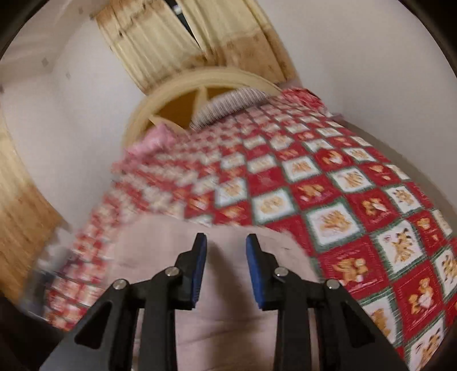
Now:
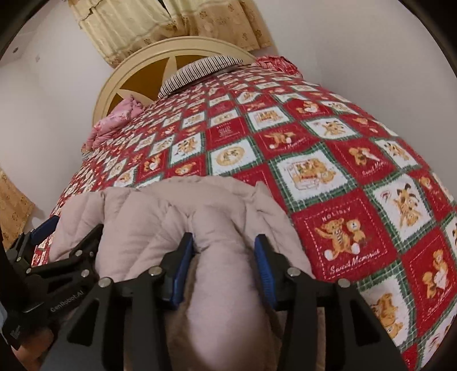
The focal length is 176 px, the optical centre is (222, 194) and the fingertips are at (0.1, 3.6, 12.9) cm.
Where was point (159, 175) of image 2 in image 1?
[209, 215]
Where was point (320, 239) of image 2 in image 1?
[336, 272]
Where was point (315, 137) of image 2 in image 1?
[338, 191]
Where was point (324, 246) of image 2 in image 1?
[338, 277]
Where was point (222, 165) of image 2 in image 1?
[266, 213]
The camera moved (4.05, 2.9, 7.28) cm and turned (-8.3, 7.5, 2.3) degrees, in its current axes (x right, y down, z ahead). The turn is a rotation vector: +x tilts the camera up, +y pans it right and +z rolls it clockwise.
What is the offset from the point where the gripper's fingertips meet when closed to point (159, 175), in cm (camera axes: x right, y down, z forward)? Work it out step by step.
Match in image 1: (209, 215)
Lens distortion: too large to triangulate
Depth ≈ 33.6 cm
Right of the camera ≈ -12.7 cm
Down from the camera ≈ -3.9 cm
From the fingertips = (right, down, depth) - fingertips = (-12.7, -3.9, 33.6) - (0.1, 3.6, 12.9) = (-12.8, -7.5, 20.7) cm
Between the fingers? no
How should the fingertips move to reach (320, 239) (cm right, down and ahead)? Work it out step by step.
Match in image 1: (336, 272)
Lens distortion: too large to triangulate
Depth ≈ 13.5 cm
Right of the camera ≈ 8.8 cm
Down from the camera ≈ 4.0 cm
From the fingertips = (right, down, depth) - fingertips = (8.8, 4.0, 13.5) - (0.1, 3.6, 12.9) = (8.7, 0.4, 0.6) cm
Between the fingers? no
